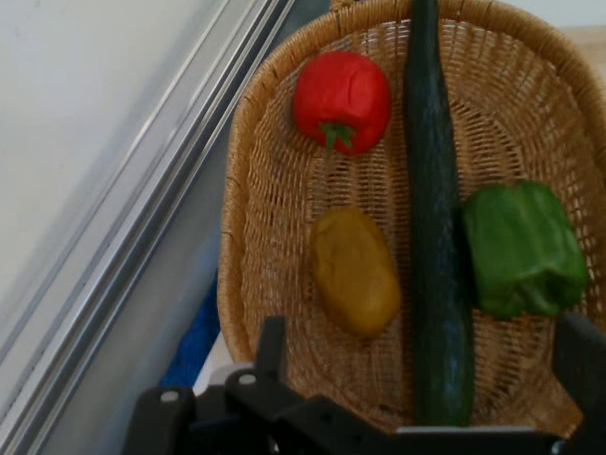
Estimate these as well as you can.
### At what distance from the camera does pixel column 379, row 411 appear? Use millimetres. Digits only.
414

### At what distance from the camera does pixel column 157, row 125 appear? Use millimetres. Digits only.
600

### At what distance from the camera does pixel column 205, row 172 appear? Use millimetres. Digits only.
629

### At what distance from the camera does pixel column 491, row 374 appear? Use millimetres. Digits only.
409

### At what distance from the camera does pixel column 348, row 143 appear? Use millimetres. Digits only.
471

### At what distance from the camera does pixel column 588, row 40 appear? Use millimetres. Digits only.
541

